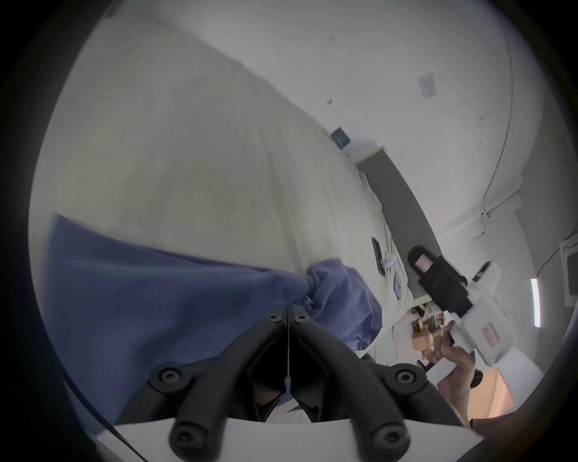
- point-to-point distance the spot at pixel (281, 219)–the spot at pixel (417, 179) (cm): 227.3
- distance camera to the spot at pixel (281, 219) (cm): 25.4
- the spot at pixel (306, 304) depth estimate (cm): 19.3
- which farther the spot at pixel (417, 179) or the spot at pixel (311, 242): spot at pixel (417, 179)
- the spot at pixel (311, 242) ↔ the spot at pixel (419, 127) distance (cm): 167.0
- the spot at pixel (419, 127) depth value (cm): 105.2
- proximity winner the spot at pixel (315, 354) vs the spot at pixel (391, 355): spot at pixel (315, 354)
